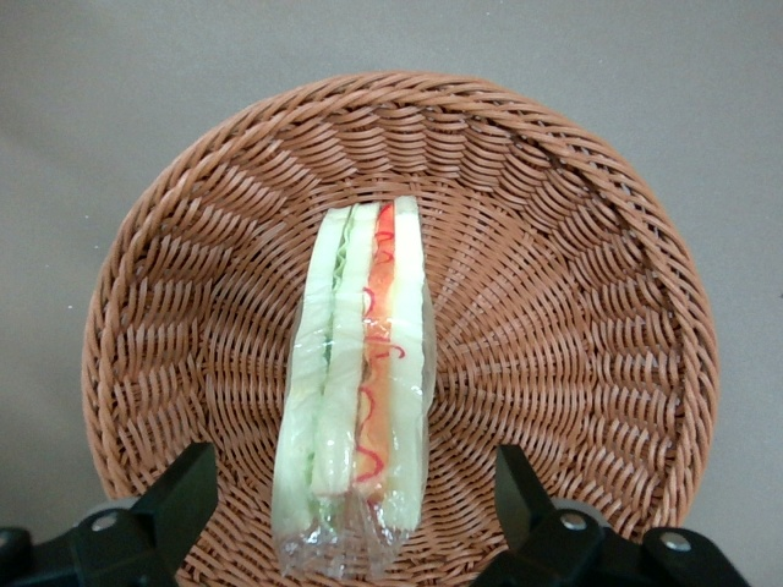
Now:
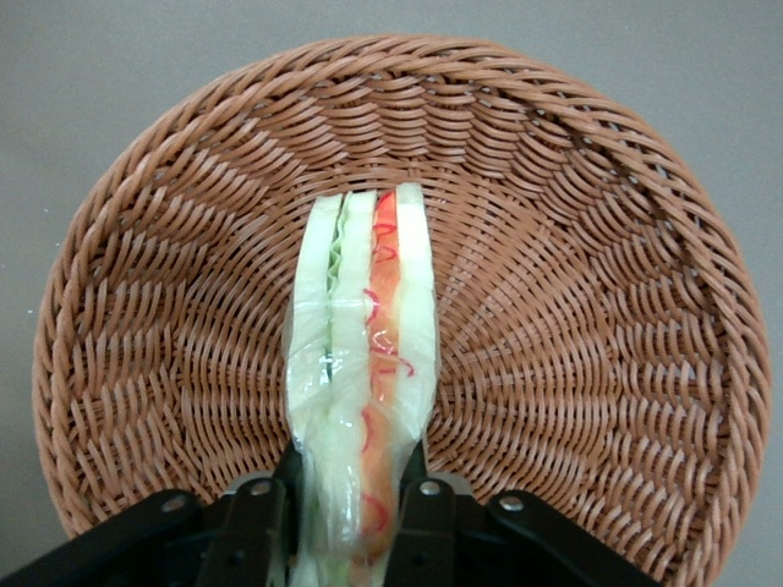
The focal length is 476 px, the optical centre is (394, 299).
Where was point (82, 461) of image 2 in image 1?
[123, 437]
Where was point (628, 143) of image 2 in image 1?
[597, 165]
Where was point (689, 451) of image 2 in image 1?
[652, 430]
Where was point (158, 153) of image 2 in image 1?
[197, 169]
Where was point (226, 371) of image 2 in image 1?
[247, 360]
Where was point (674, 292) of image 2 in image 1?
[638, 292]
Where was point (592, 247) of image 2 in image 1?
[570, 252]
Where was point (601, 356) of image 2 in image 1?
[578, 348]
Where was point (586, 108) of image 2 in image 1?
[562, 135]
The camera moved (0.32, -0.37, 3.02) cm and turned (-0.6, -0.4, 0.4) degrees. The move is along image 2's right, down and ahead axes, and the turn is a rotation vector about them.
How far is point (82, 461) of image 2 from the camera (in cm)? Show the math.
In image 1: (123, 437)
Lens distortion: small
With the camera's turn undone = (123, 437) rotated by (0.6, 0.4, -0.4) degrees = (129, 433)
Disparity in x = 129 − 82 = 47 px
Pixels from centre = 129 − 394 = -265 px
Depth = (focal length × move right − pixels from centre × move ahead) ÷ disparity = (476 × 0.32 − (-265) × 3.02) ÷ 47 = (152.32 − (-800.3)) ÷ 47 = 952.62 ÷ 47 = 20.3 cm
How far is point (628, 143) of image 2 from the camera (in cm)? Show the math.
In image 1: (597, 165)
Lens distortion: small
With the camera's turn undone = (597, 165) rotated by (0.6, 0.4, -0.4) degrees = (601, 158)
Disparity in x = 601 − 628 = -27 px
Pixels from centre = 601 − 394 = 207 px
Depth = (focal length × move right − pixels from centre × move ahead) ÷ disparity = (476 × 0.32 − 207 × 3.02) ÷ (-27) = (152.32 − 625.14) ÷ (-27) = -472.82 ÷ (-27) = 17.5 cm
